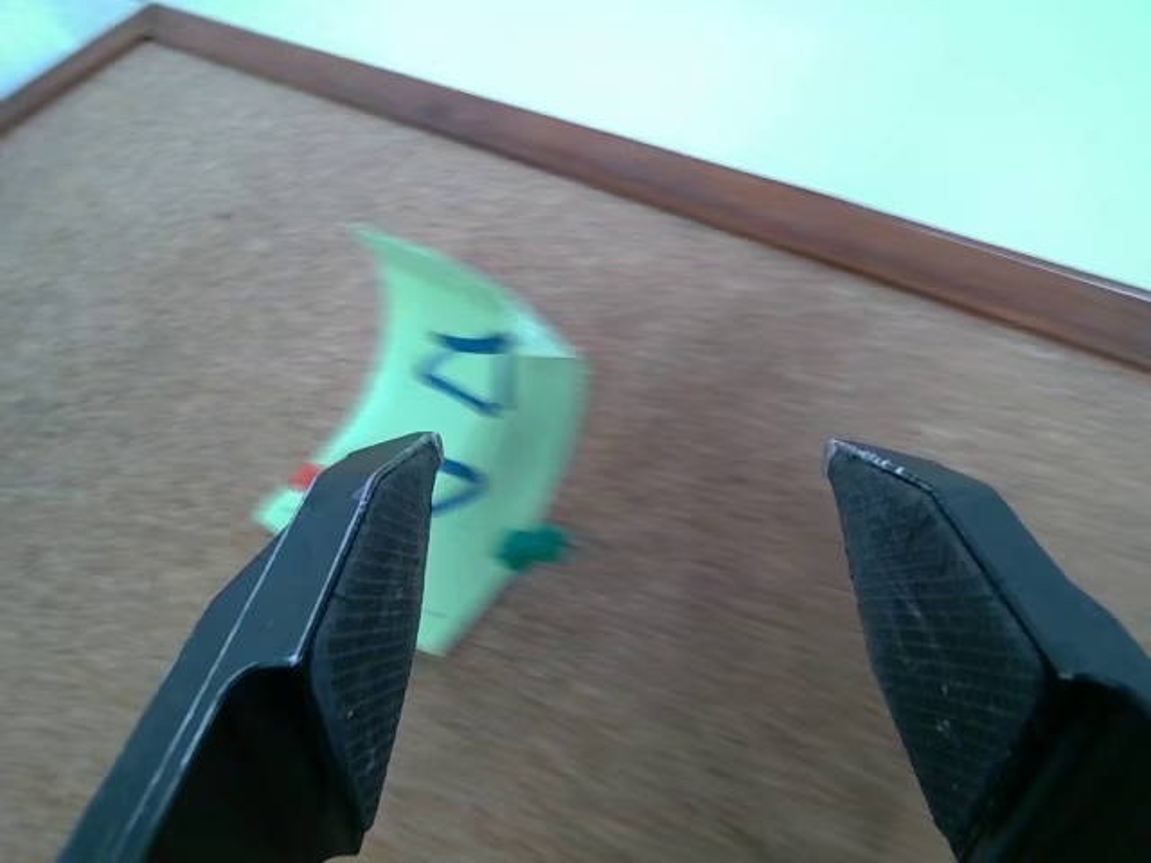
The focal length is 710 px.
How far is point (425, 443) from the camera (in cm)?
10.1
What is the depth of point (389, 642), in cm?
7.8
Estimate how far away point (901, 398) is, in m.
0.15
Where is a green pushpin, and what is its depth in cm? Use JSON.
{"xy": [529, 543], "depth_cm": 14.1}
